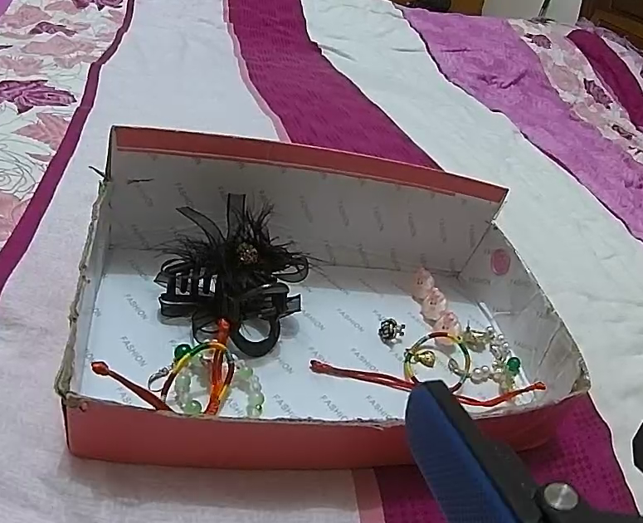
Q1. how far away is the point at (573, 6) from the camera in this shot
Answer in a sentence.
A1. The point at (573, 6) appears at a camera distance of 188.8 centimeters.

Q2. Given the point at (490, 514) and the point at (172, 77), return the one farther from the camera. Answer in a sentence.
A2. In this photo, of the point at (490, 514) and the point at (172, 77), the more distant one is the point at (172, 77).

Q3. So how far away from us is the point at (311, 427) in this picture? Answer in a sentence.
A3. Seen from the camera, the point at (311, 427) lies at a depth of 19.6 centimeters.

